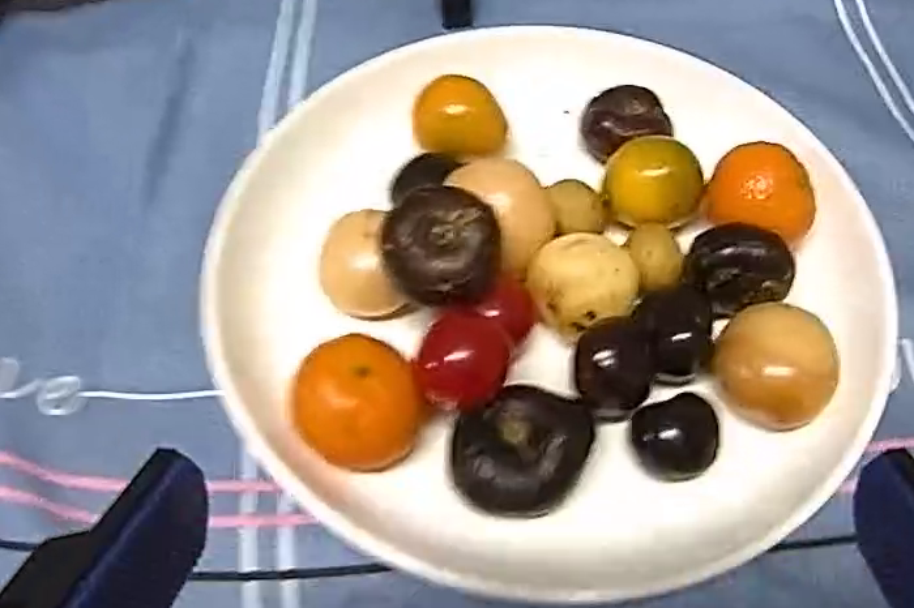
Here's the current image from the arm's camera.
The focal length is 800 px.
Ranking the tan round fruit at <524, 213> and the white plate at <626, 536> by depth, the farther comes out as the tan round fruit.
Side to side, the width of the dark fruit at <516, 454> is about 4.3 cm.
To grasp the red tomato at <465, 354>, the gripper must open about 2.8 cm.
The vector from the tan round fruit at <524, 213> to the red tomato at <465, 354> has a length of 6.7 cm.
